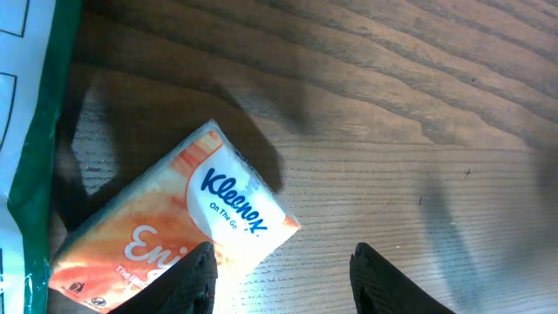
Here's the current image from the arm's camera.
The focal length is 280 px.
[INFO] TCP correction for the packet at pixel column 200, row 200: left: 2.5 centimeters, up: 2.0 centimeters
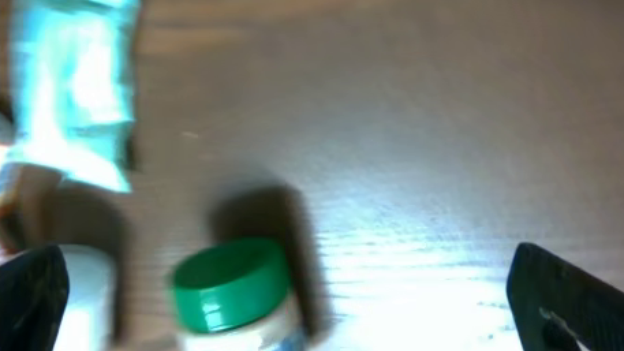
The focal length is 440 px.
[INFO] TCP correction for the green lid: left: 2.7 centimeters, down: 9.8 centimeters
